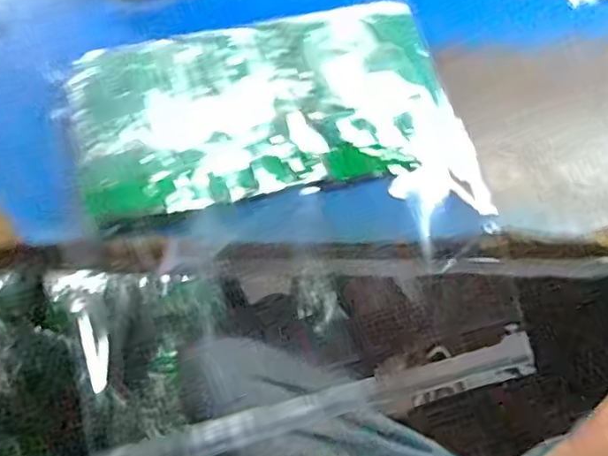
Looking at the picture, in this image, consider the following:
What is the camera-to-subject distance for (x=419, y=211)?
46.7 cm

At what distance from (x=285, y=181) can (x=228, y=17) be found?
6.57 inches

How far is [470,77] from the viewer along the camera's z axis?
1.687 ft

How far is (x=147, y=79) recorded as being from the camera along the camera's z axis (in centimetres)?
46.9

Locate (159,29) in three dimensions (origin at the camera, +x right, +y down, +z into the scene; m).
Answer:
(-0.124, -0.170, 0.528)

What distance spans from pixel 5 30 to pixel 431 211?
14.69 inches

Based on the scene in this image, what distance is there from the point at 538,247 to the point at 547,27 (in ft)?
0.652

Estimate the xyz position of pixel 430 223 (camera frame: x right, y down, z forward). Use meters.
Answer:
(0.095, -0.004, 0.467)

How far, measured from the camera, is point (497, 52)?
1.714 feet

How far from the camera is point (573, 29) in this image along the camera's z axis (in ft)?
1.725

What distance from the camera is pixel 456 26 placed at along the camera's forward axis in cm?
53.0

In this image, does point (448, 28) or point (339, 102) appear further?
point (448, 28)

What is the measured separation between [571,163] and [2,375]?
0.862 m

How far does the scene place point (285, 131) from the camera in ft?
1.559

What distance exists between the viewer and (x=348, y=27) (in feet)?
1.624

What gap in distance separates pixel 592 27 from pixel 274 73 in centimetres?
27.6

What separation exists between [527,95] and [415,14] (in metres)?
0.113

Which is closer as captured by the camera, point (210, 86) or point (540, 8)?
point (210, 86)

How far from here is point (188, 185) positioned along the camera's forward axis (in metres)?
0.459

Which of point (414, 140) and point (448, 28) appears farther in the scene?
point (448, 28)

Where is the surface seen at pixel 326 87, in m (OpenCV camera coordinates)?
(0.018, -0.110, 0.482)
